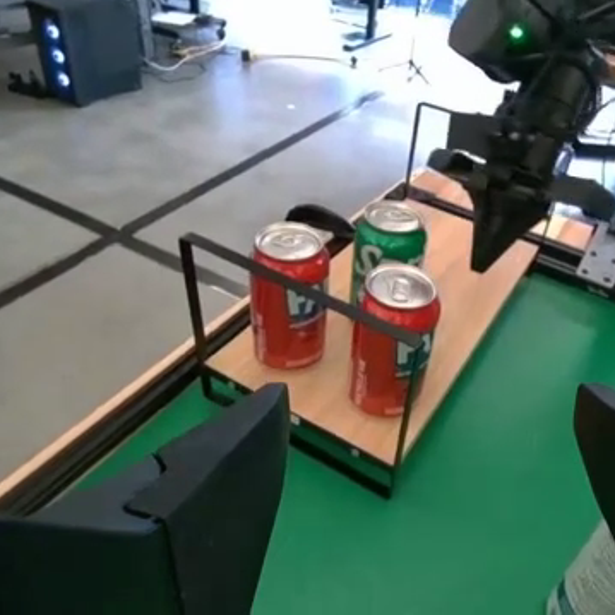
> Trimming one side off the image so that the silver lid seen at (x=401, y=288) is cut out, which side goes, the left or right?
Right.
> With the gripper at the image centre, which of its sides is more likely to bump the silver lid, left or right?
Right.
